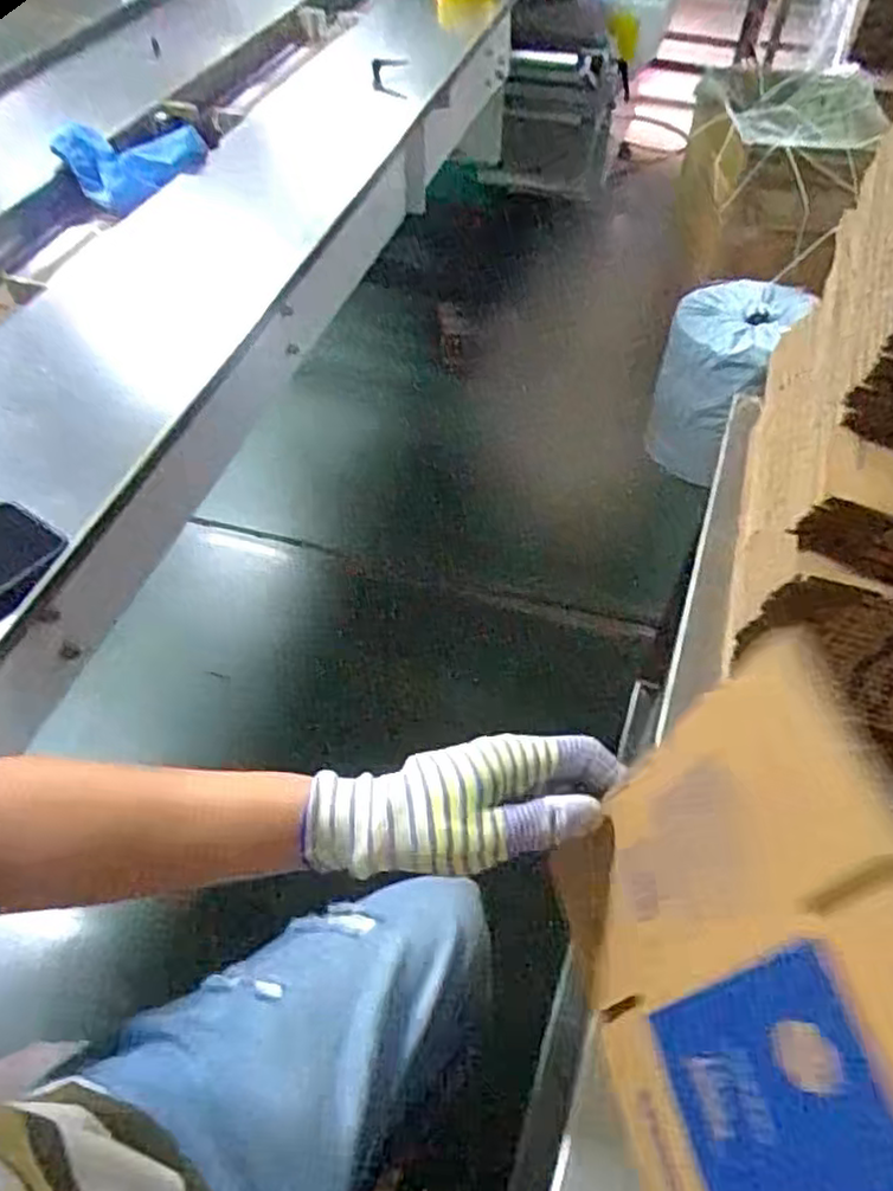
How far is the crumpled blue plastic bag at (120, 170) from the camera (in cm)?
99.4
